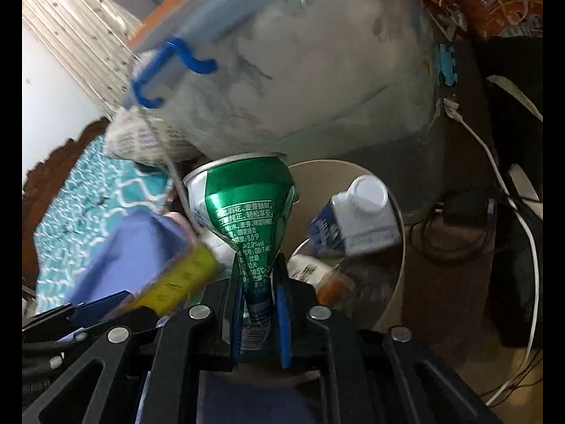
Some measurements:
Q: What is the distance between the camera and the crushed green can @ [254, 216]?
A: Roughly 10.2 cm.
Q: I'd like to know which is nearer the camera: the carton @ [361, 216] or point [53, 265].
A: The carton @ [361, 216].
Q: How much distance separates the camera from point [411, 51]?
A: Roughly 19.6 cm.
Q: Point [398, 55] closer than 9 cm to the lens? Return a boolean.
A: False
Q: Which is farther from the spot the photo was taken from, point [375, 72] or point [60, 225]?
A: Point [60, 225].
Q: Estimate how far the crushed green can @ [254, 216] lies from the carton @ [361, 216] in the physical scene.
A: Roughly 9.6 cm.
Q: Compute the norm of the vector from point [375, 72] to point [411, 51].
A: Roughly 5.2 cm.
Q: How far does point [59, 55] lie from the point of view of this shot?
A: Roughly 135.6 cm.
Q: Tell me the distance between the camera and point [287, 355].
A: Roughly 6.8 cm.
